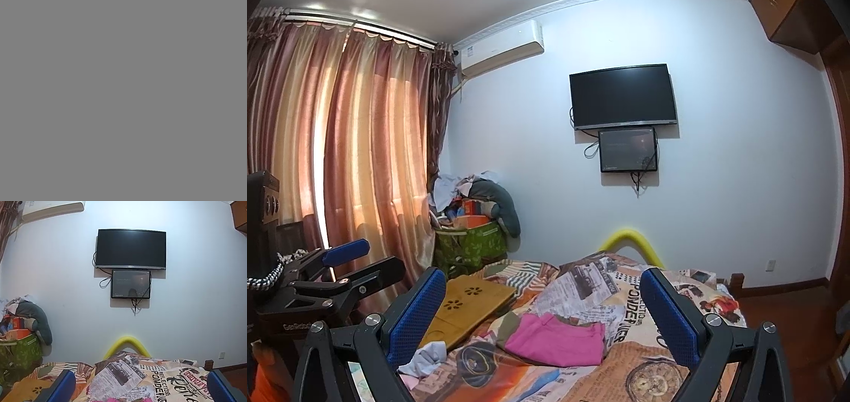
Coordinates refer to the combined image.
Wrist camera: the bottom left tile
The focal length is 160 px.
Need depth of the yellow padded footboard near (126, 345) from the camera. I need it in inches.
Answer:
Maybe 65.0 in.
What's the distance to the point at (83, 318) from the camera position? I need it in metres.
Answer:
About 1.665 m from the camera.
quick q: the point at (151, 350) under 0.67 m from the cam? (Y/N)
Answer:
N
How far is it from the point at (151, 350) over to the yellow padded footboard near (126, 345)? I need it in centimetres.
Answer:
~28.6 cm
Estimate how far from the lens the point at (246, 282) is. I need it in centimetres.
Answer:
Roughly 168.2 cm from the viewpoint.
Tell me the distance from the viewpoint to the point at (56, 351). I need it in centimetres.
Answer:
Maybe 166.3 cm.
